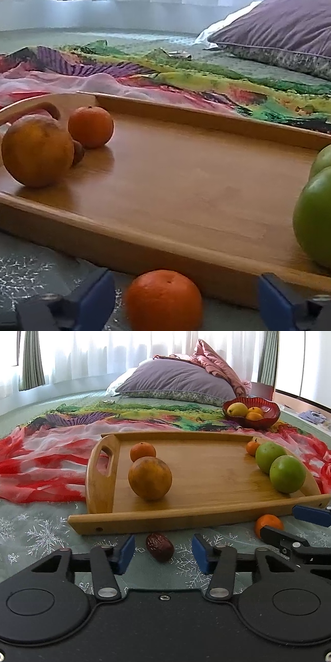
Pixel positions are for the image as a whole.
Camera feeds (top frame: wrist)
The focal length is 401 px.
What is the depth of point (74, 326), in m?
0.09
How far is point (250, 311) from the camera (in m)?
0.19
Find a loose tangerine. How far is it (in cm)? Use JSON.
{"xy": [164, 305], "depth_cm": 16.1}
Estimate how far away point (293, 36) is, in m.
0.97
